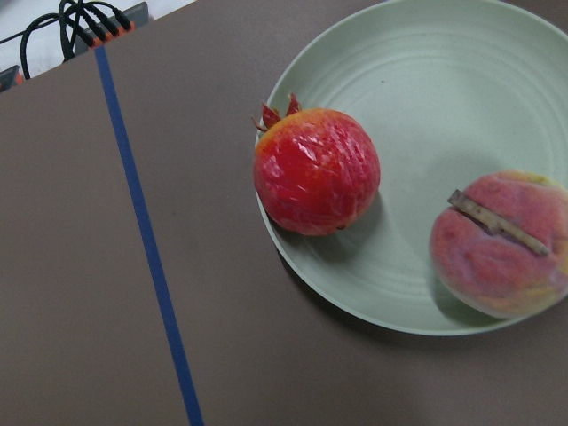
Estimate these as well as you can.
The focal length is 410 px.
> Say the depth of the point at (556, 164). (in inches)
about 10.5 in
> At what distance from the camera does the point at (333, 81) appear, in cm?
about 30.4 cm
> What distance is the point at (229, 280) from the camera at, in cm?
about 30.3 cm
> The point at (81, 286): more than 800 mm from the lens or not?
no
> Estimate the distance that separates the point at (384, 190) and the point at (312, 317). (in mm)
about 103 mm
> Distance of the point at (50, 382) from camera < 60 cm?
yes
